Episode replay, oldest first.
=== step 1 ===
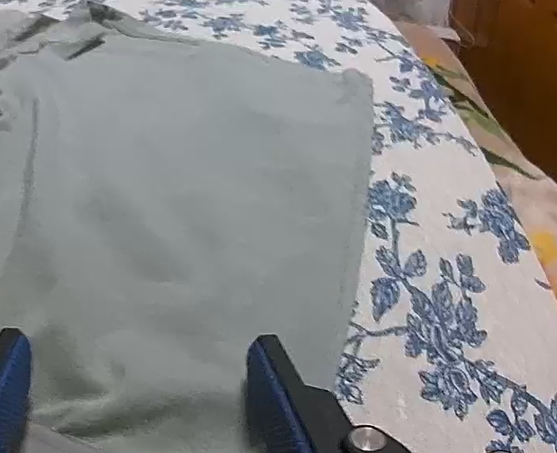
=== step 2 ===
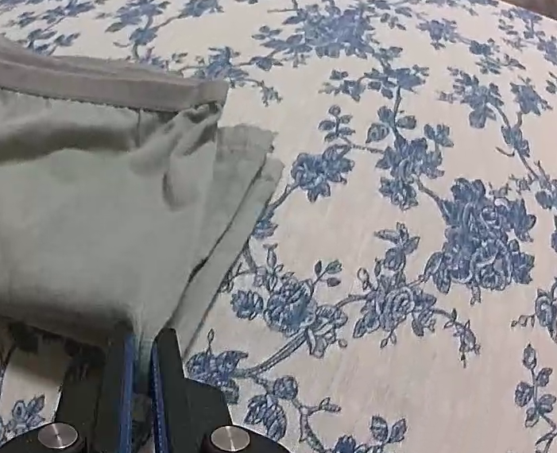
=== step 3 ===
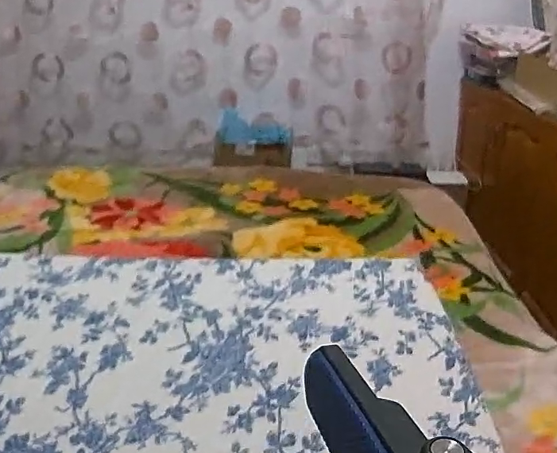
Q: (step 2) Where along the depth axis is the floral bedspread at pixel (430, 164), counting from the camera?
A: 8.6 inches, roughly.
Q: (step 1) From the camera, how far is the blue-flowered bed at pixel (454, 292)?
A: That's 6.8 inches.
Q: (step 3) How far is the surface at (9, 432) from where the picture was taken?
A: It's roughly 11.6 inches from the lens.
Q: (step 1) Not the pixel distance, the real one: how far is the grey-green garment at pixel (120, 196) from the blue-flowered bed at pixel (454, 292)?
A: Straight line: 5.2 inches.
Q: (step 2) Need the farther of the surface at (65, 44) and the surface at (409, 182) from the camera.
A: I'd go with the surface at (65, 44).
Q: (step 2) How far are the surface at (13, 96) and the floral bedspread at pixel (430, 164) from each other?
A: Close to 7.5 inches.
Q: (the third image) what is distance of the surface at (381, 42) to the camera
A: 79.1 inches from the camera.
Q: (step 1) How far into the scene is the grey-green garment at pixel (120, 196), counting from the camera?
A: It's about 7.1 inches away.
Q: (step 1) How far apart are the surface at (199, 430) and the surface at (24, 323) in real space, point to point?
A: Looks like 2.4 inches.
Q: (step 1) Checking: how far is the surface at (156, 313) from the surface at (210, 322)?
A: Roughly 0.7 inches.
